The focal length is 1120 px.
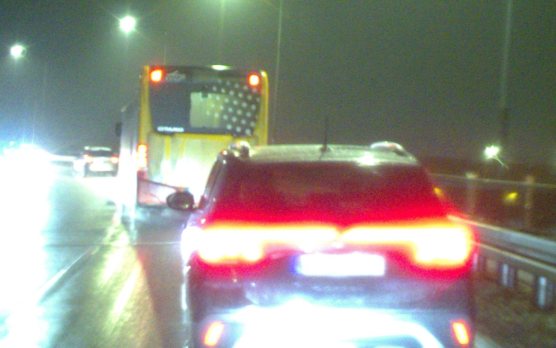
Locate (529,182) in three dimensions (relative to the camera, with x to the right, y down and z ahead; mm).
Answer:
(5071, 178, 22637)

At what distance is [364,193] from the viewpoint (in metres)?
5.87

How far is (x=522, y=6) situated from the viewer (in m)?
22.4

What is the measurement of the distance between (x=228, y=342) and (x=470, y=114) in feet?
5.53

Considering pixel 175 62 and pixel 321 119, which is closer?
pixel 321 119

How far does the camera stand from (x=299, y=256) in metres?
5.77

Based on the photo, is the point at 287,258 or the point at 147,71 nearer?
the point at 287,258

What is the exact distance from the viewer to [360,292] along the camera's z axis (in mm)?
5797

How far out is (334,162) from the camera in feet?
19.3

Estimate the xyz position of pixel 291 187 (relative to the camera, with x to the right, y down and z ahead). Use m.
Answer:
(0.07, 0.07, 5.86)

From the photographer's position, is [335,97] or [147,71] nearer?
[335,97]

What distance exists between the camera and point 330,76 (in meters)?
5.84

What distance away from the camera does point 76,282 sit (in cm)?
1252

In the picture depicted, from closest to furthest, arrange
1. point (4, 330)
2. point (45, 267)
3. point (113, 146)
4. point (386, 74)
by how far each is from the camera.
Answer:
point (386, 74), point (4, 330), point (45, 267), point (113, 146)

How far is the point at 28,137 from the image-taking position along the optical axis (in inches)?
1657

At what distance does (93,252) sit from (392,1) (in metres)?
11.0

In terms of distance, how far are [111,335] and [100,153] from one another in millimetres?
46098

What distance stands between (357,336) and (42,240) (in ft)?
41.8

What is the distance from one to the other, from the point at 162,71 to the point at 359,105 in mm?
15476

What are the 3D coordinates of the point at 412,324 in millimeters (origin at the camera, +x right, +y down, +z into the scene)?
(702, 778, 5839)

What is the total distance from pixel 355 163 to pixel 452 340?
3.42ft

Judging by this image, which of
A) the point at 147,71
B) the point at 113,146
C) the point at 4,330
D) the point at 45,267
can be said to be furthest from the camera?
the point at 113,146

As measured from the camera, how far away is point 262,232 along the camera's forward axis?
5.71 meters
